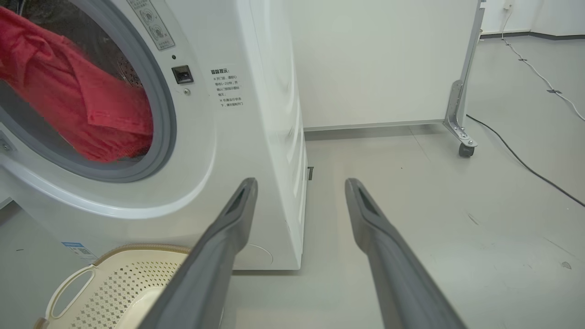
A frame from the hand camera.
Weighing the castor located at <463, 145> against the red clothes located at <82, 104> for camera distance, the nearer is the red clothes.
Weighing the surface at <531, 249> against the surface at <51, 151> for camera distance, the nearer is the surface at <51, 151>.
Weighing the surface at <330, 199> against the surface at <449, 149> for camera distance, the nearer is the surface at <330, 199>.
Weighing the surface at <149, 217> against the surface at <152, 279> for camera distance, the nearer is the surface at <149, 217>.
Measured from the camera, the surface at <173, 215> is 16 inches away.
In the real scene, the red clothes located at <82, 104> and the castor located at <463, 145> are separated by 39 inches, point to point.
